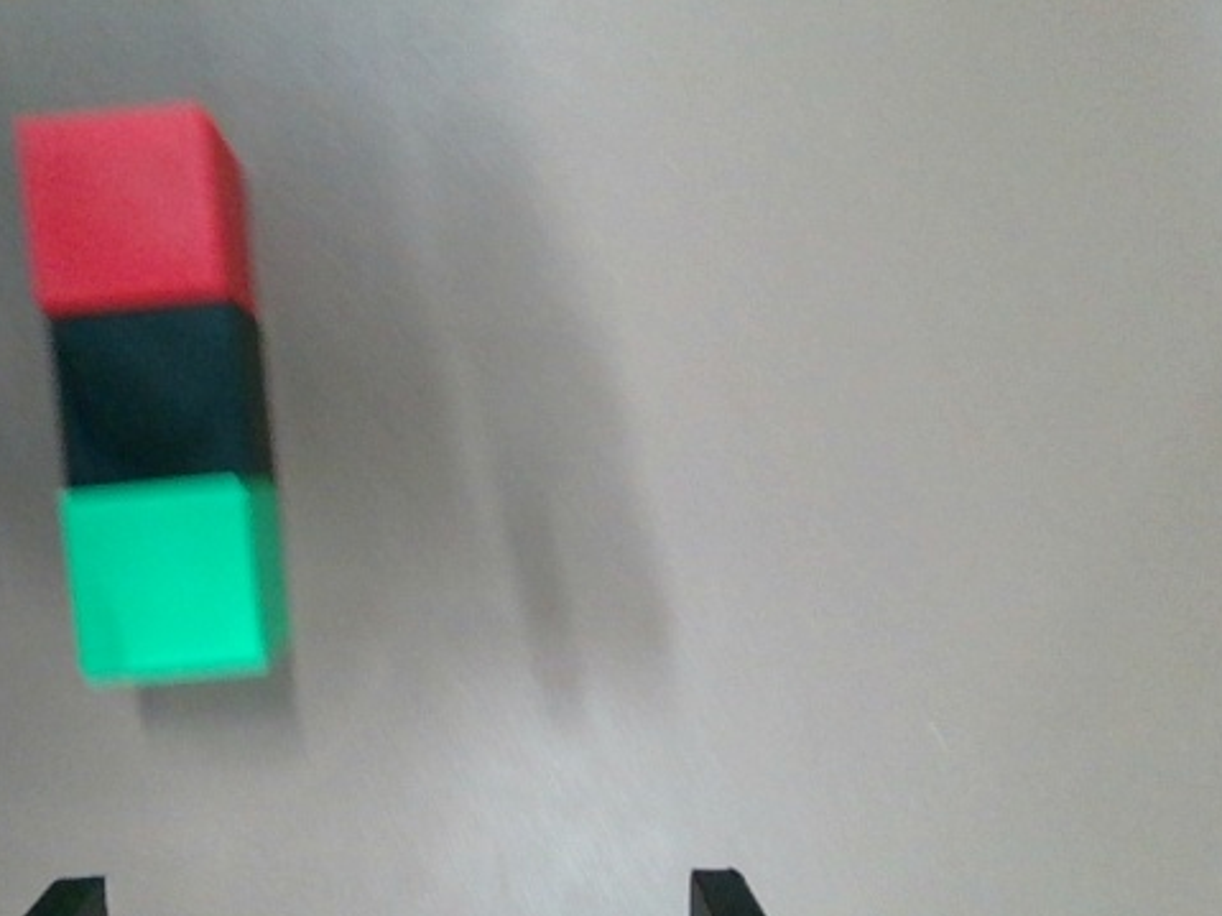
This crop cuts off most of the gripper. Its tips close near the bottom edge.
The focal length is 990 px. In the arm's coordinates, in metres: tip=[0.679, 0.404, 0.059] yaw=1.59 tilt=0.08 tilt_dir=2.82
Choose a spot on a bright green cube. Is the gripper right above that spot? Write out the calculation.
Bright green cube: pixel (172, 557)
Going straight down, the gripper lands at: (408, 780)
Error right in the picture: about -0.041 m
Error up in the picture: about 0.055 m
Picture right, in the arm's axes = (cos(yaw), sin(yaw)) = (cos(1.59), sin(1.59)) = (-0.019, 1.000)
Picture up, in the arm's axes = (-sin(yaw), cos(yaw)) = (-1.000, -0.019)
Move = error right * picture right + error up * picture up = -0.041 * (-0.019, 1.000) + 0.055 * (-1.000, -0.019) = (-0.054, -0.042) m
Goal = tip + move = (0.679, 0.404) + (-0.054, -0.042) = (0.625, 0.362) m
Length of the move = sqrt((-0.054)^2 + (-0.042)^2) = 0.068 m
Lined up (within 0.02 m)? 0.068 >= 0.02, so no
